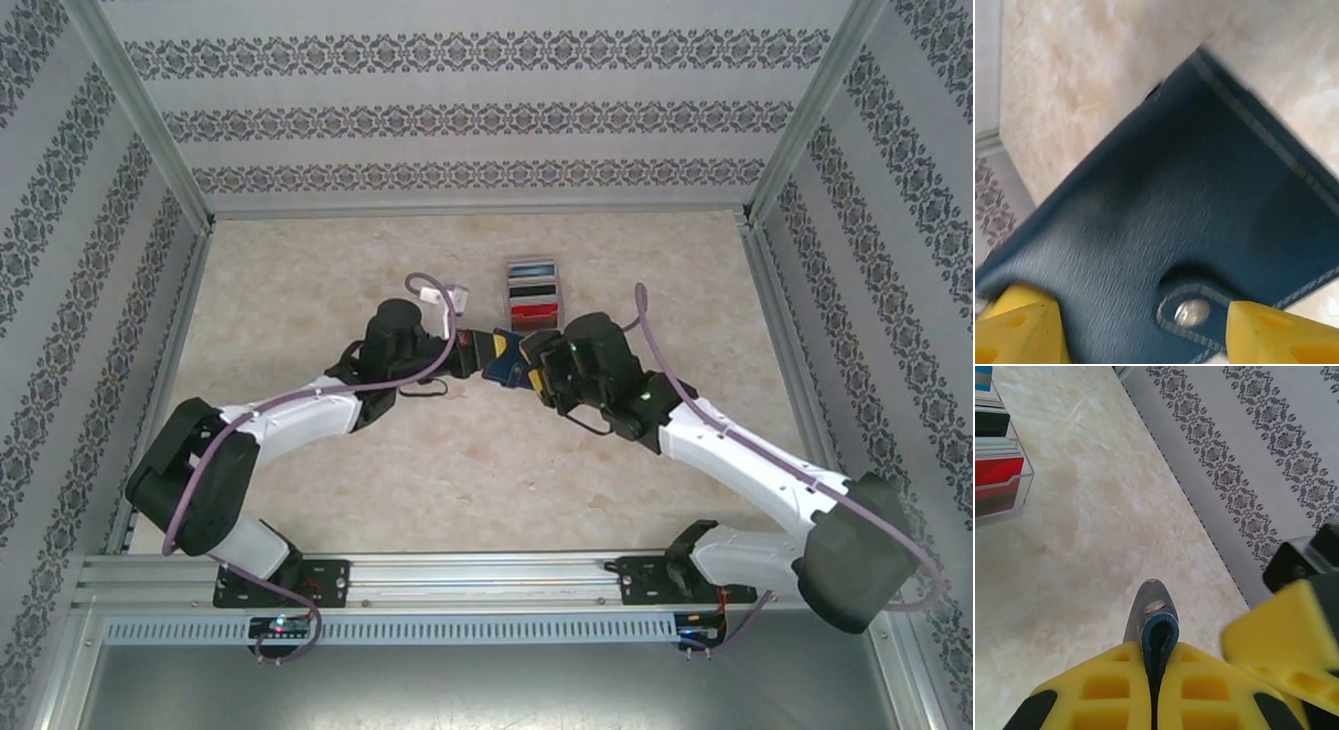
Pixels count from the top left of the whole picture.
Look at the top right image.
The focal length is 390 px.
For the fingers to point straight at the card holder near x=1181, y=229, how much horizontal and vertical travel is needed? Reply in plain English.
1.0 centimeters right and 1.2 centimeters up, roughly.

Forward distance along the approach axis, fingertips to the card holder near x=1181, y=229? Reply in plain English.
2.1 centimeters ahead.

